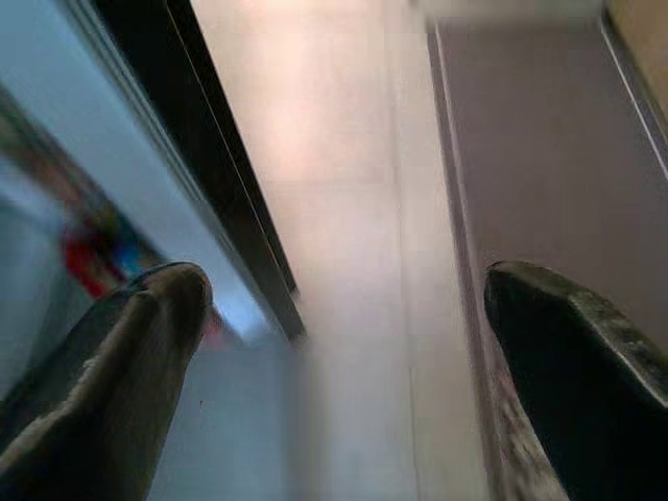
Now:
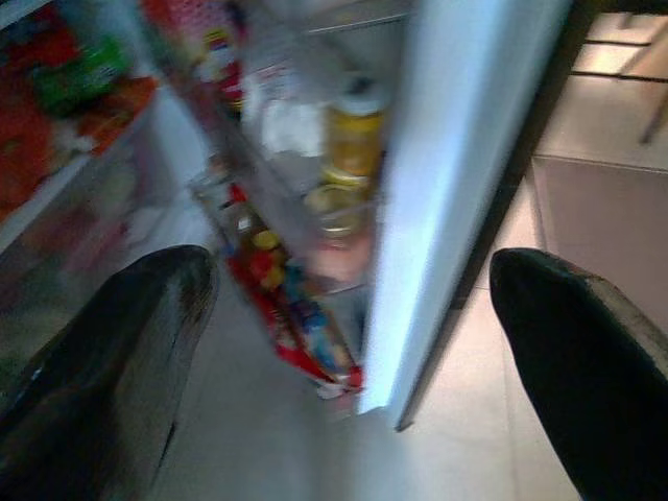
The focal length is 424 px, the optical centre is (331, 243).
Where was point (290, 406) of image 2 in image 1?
hidden
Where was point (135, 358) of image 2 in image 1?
on the gripper
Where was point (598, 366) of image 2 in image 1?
on the gripper
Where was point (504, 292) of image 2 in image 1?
on the gripper
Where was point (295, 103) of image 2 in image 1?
out of view
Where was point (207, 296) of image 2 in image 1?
on the gripper
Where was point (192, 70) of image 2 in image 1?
out of view
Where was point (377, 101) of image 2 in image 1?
out of view
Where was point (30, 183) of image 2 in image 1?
out of view
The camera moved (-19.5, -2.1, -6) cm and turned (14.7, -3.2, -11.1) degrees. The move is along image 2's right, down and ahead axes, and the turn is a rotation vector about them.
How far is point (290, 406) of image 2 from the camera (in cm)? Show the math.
In image 1: hidden, so can't triangulate
Estimated depth ~ 82.9 cm
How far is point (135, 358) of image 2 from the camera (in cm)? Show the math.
In image 1: it moves with the camera, so can't triangulate
Estimated depth ~ 6.1 cm
